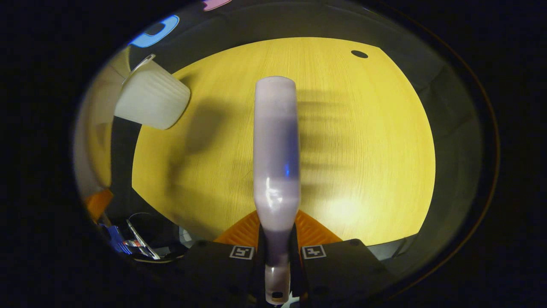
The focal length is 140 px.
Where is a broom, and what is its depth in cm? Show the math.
Pixel: (275, 145)
Endpoints: (253, 191), (300, 190)
Size in the image = √((300 − 253)² + (191 − 190)²) = 47 px
Actual size ≈ 3.4 cm
Depth = focal length × actual size / size in the image = 140 × 3.4 / 47 = 10.1 cm
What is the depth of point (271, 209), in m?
0.091
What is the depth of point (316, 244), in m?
0.074
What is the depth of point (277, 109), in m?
0.095
